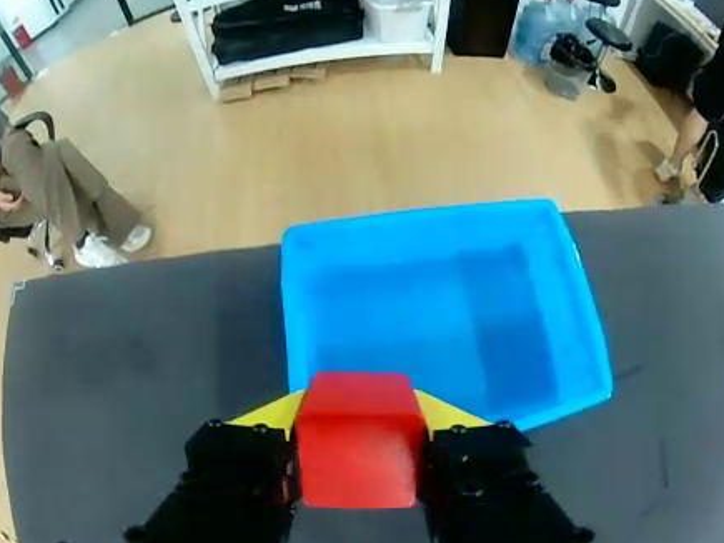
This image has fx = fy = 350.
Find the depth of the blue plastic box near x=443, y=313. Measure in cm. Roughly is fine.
Estimated at 29 centimeters.
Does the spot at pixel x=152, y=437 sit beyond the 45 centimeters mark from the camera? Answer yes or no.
no
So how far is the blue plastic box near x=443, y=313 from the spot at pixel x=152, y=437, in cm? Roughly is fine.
It comes to 29 centimeters.
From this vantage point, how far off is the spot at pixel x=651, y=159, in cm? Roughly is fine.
It's 131 centimeters away.
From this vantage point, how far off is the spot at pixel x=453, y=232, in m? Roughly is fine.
Looks like 0.27 meters.
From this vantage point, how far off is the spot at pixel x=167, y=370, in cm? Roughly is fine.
Estimated at 28 centimeters.
